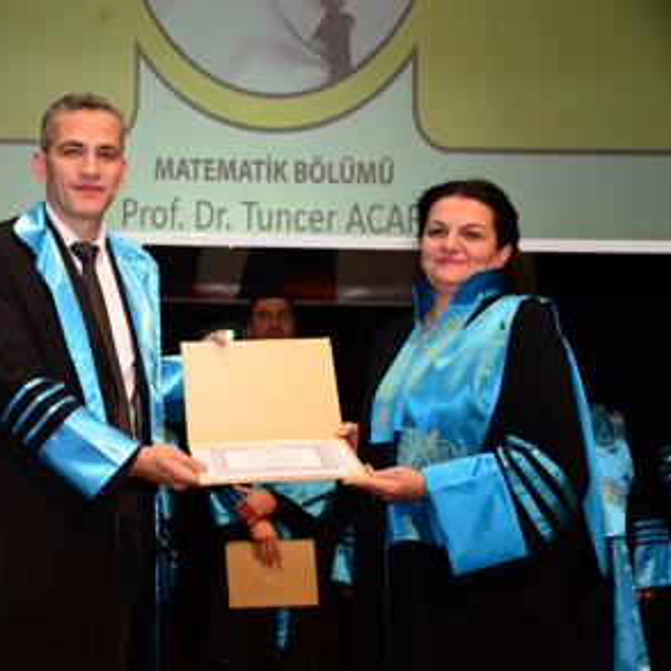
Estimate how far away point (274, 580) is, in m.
4.444
